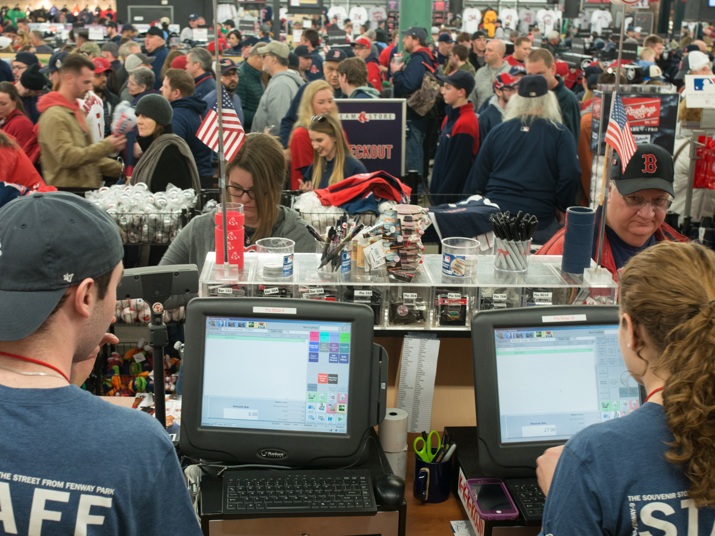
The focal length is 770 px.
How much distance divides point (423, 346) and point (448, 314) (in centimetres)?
12

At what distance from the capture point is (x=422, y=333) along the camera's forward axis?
7.54 feet

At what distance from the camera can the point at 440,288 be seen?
2.28 m

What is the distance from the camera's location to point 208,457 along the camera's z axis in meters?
2.04

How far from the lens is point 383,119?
692 centimetres

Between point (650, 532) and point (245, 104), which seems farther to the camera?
point (245, 104)

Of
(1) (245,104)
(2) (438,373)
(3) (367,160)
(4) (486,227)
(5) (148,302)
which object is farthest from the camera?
(1) (245,104)

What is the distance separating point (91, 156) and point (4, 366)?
4.40 m

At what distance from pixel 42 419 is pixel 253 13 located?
25990 millimetres

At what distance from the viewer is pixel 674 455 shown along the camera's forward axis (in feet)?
4.31

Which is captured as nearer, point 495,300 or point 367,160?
point 495,300

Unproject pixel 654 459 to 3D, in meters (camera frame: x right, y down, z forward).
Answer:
(0.51, 0.33, 1.34)

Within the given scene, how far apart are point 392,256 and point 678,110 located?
5217 mm

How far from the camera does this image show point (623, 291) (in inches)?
60.0

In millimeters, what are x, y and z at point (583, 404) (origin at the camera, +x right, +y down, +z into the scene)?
(596, 363, 2079)

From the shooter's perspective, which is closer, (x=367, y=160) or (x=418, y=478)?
(x=418, y=478)

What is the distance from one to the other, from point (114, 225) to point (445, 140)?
5555 mm

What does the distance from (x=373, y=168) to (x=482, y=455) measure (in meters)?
5.18

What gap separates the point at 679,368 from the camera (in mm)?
1346

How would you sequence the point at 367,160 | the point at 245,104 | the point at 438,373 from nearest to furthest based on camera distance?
the point at 438,373 < the point at 367,160 < the point at 245,104

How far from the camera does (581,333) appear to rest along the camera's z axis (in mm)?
2074

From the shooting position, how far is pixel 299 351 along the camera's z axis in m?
2.03

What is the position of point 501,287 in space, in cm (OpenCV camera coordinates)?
(42, 6, 230)
